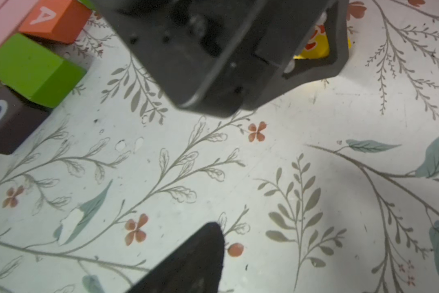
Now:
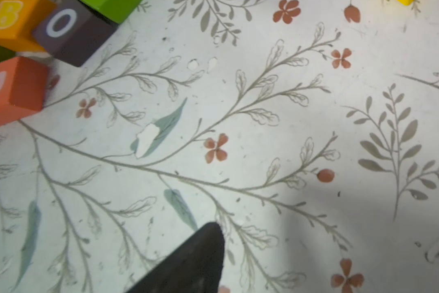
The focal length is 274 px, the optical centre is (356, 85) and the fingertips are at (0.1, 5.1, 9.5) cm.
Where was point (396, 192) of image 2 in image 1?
[298, 261]
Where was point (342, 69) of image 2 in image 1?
[257, 143]
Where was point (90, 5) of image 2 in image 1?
[22, 95]
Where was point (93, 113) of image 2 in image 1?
[20, 201]
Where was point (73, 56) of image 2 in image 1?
[4, 144]
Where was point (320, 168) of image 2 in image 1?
[231, 243]
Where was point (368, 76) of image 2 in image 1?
[280, 147]
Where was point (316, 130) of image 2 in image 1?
[230, 204]
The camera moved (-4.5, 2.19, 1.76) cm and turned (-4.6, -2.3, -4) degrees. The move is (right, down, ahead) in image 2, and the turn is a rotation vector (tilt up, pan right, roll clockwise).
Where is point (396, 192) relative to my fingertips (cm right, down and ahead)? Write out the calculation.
In image 1: (298, 261)
Lens distortion: small
Without the rotation = (298, 261) rotated by (4.6, 2.3, 4) degrees = (301, 226)
Parallax in x = 301 - 396 = -95 px
Pixels from centre = 301 - 356 = -55 px
Depth = (focal length * move right - pixels from centre * move ahead) / parallax = (274 * (-4.5) - (-55) * 1.76) / (-95) = (-1233 - (-96.8)) / (-95) = -1136.2 / (-95) = 12.0 cm
Right of the camera: about 1.8 cm
Down from the camera: about 4.3 cm
Offset = (right, down, depth) - fingertips = (1.8, 4.3, 12.0) - (0.1, 5.1, 9.5) = (1.7, -0.8, 2.5) cm
Would closing now pinch that exact spot? no
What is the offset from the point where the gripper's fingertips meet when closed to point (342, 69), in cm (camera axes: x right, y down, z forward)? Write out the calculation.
In image 1: (257, 143)
Lens distortion: small
Without the rotation = (257, 143) rotated by (4.6, 2.3, 4) degrees = (267, 113)
Parallax in x = 267 - 342 = -75 px
Pixels from centre = 267 - 356 = -89 px
Depth = (focal length * move right - pixels from centre * move ahead) / parallax = (274 * (-4.5) - (-89) * 1.76) / (-75) = (-1233 - (-156.64)) / (-75) = -1076.36 / (-75) = 14.4 cm
Right of the camera = (x - centre x) * depth / focal length = (342 - 356) * 14.4 / 274 = -0.7 cm
Down from the camera = (y - centre y) * depth / focal length = (69 - 85) * 14.4 / 274 = -0.8 cm
Offset = (right, down, depth) - fingertips = (-0.7, -0.8, 14.4) - (0.1, 5.1, 9.5) = (-0.8, -5.9, 4.9) cm
Would closing now pinch that exact spot? no
